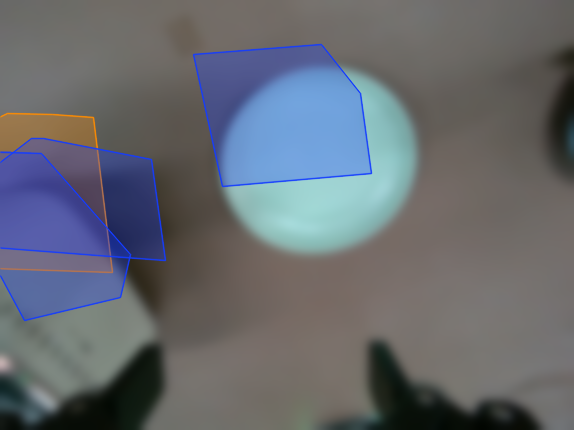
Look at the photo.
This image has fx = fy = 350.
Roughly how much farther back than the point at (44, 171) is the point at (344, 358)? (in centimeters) 18
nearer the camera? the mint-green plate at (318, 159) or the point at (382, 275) mint-green plate at (318, 159)
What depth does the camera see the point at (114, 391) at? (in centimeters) 11
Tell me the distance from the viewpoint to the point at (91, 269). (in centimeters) 36
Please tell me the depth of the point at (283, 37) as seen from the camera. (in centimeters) 32
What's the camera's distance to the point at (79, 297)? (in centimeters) 33
